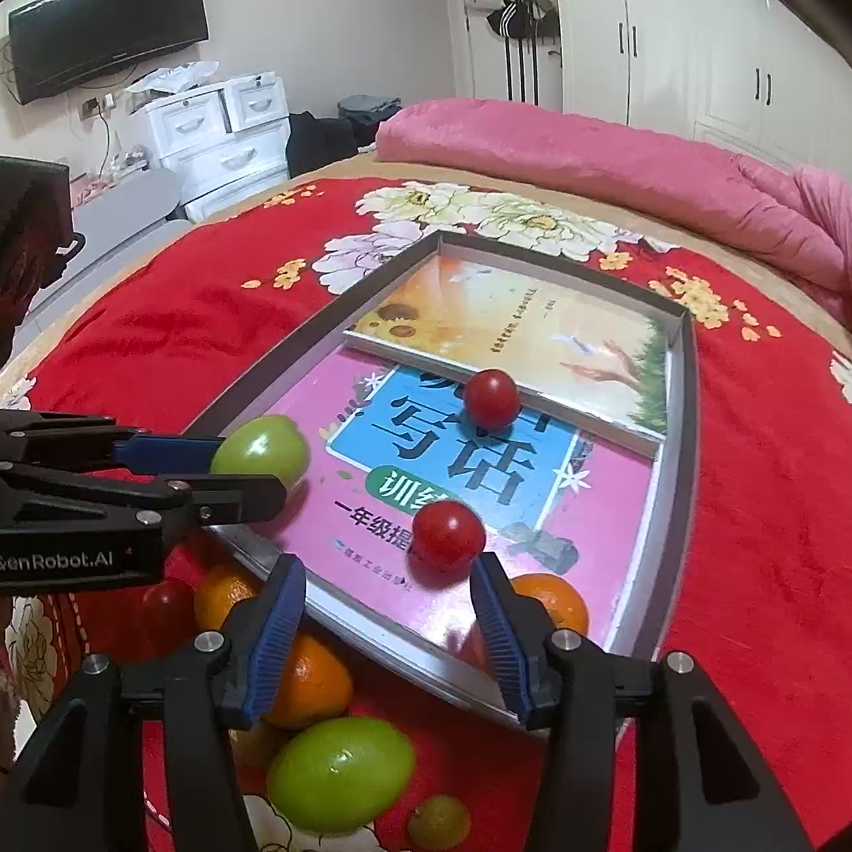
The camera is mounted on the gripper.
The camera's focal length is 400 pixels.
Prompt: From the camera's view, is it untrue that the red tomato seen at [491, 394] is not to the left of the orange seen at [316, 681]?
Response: no

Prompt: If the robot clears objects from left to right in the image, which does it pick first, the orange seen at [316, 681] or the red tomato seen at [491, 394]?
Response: the orange

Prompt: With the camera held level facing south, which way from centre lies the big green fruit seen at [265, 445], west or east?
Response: east

